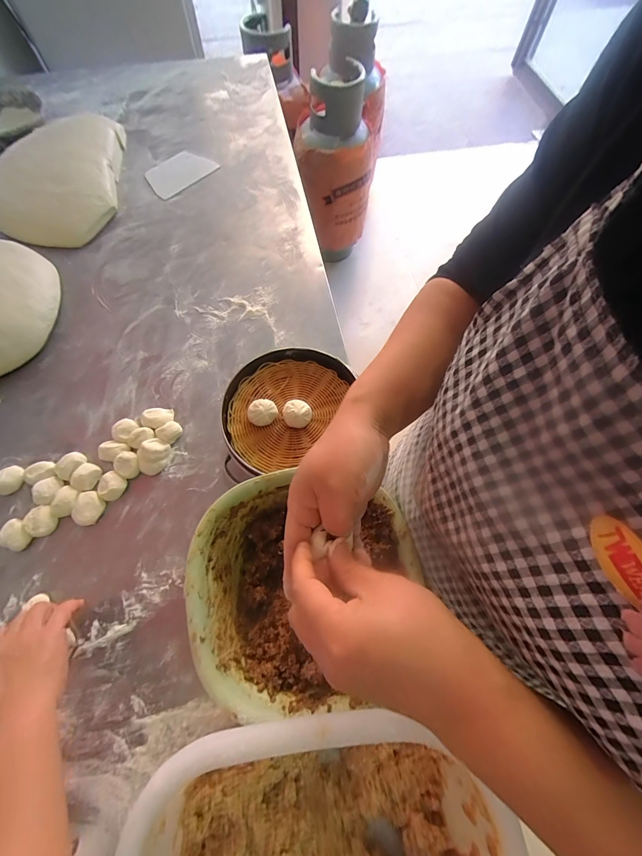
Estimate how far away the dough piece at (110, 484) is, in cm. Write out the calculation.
Endpoints: (120, 475), (103, 499)
Real size ~ 4.1 cm
Size in pixels = sqrt((120 - 103)**2 + (499 - 475)**2) = 29 px
Focal length ~ 340 px
Distance from the camera = focal length * real size / size in pixels = 340 * 4.1 / 29 = 48.1 cm
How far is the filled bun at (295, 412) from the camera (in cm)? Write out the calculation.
Endpoints: (281, 413), (312, 413)
Real size ~ 4.1 cm
Size in pixels = 312 - 281 = 31 px
Distance from the camera = focal length * real size / size in pixels = 340 * 4.1 / 31 = 45.0 cm
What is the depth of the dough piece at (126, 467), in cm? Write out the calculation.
Endpoints: (127, 450), (127, 480)
Real size ~ 4.1 cm
Size in pixels = 480 - 450 = 30 px
Distance from the camera = focal length * real size / size in pixels = 340 * 4.1 / 30 = 46.5 cm
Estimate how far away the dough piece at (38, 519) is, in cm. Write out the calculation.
Endpoints: (26, 531), (53, 513)
Real size ~ 4.4 cm
Size in pixels = sqrt((53 - 26)**2 + (531 - 513)**2) = 32 px
Distance from the camera = focal length * real size / size in pixels = 340 * 4.4 / 32 = 46.8 cm
